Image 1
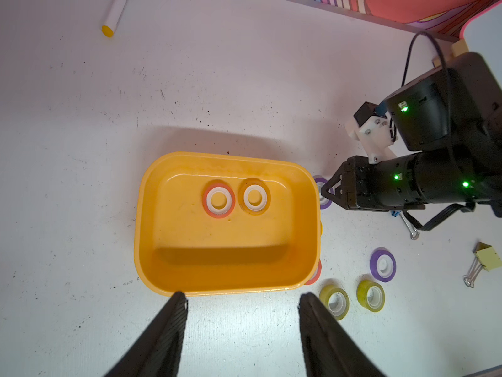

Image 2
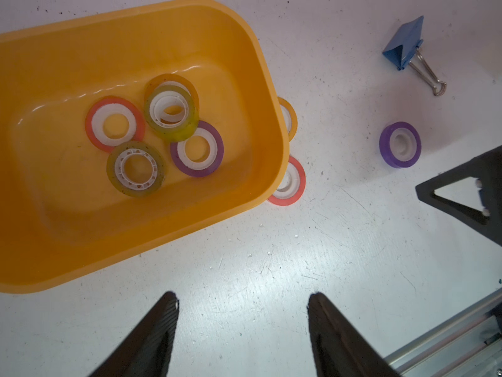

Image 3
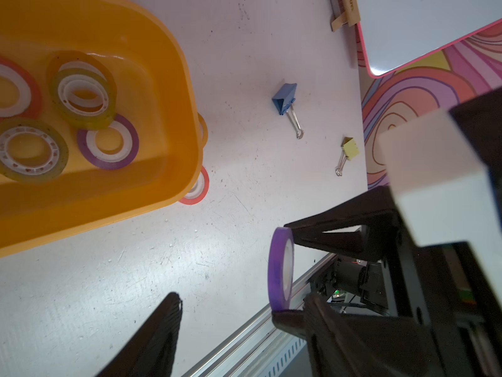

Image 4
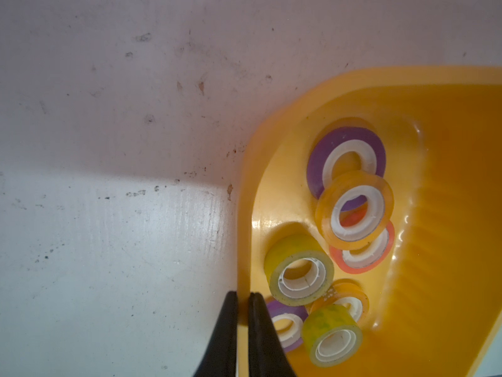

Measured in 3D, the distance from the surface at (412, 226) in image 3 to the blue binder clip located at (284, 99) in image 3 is 0.330 metres.
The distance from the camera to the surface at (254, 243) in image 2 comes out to 0.233 metres.
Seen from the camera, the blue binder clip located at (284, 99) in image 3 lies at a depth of 0.369 metres.
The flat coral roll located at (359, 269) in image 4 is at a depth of 0.184 metres.
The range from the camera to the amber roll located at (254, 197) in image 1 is 0.349 metres.
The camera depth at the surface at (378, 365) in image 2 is 0.060 metres.
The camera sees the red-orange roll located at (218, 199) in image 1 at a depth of 0.333 metres.
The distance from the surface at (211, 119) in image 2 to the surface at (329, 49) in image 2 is 0.168 metres.
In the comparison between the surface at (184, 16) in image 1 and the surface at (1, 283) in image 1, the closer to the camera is the surface at (1, 283) in image 1.
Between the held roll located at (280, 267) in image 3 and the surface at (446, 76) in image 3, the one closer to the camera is the held roll located at (280, 267) in image 3.
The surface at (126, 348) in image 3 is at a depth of 0.063 metres.
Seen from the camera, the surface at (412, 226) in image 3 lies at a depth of 0.079 metres.
